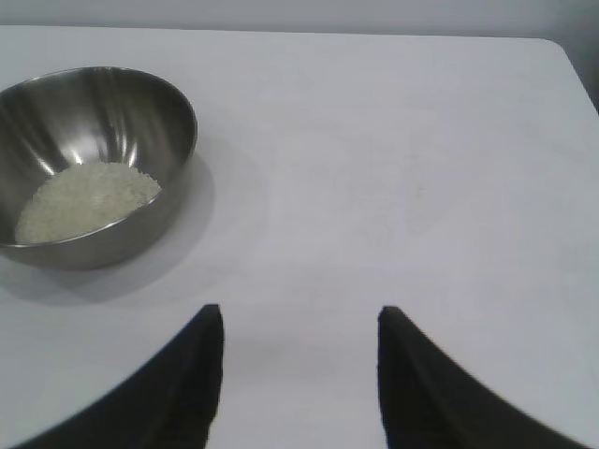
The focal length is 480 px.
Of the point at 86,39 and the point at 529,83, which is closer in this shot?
the point at 529,83

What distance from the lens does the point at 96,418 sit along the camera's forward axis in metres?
0.072

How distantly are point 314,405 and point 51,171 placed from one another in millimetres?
312

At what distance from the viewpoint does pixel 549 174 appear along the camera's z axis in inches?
17.70

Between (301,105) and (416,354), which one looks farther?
(301,105)

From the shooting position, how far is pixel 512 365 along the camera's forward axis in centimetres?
33.1

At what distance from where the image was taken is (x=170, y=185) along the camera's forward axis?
0.344 meters

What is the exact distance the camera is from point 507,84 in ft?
1.790

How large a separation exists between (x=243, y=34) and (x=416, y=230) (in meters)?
0.385

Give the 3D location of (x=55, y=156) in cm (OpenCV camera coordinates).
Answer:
(-22.5, -5.3, 44.2)

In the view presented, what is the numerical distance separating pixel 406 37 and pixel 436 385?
1.985 feet

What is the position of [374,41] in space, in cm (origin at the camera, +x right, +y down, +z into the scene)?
(9.2, -22.1, 61.6)

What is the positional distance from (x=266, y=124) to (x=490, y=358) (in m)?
0.314

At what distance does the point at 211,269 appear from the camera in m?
0.391

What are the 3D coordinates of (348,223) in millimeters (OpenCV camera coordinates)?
(40, 8, 419)

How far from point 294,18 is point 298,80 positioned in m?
0.149

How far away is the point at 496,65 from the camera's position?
22.46 inches

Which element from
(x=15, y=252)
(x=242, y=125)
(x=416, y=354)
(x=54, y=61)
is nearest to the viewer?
(x=416, y=354)

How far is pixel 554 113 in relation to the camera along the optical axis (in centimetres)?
50.9

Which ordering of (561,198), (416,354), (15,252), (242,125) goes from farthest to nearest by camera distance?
(242,125)
(561,198)
(15,252)
(416,354)

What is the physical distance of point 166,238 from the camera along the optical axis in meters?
0.414

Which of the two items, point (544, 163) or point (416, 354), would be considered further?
point (544, 163)

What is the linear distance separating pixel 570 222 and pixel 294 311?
24.8cm
